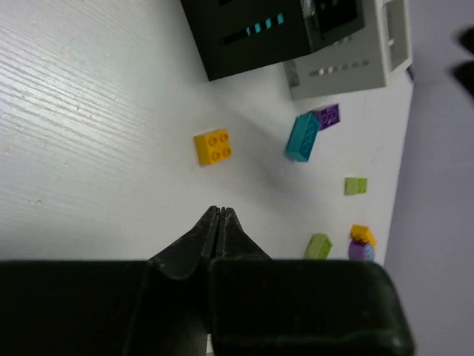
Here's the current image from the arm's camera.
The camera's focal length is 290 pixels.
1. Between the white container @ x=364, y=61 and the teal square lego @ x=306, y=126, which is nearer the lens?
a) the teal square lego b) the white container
b) the white container
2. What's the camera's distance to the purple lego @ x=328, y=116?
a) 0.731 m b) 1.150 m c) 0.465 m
c) 0.465 m
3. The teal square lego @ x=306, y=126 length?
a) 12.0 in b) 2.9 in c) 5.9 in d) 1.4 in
b) 2.9 in
